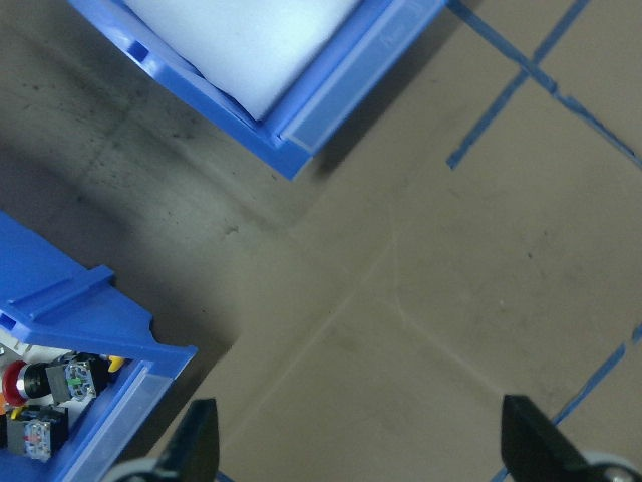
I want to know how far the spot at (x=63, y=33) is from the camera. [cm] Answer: 40.0 cm.
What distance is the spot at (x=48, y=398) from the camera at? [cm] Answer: 42.5 cm.
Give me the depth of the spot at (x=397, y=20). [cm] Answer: 32.8 cm.
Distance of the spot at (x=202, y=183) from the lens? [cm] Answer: 42.0 cm.
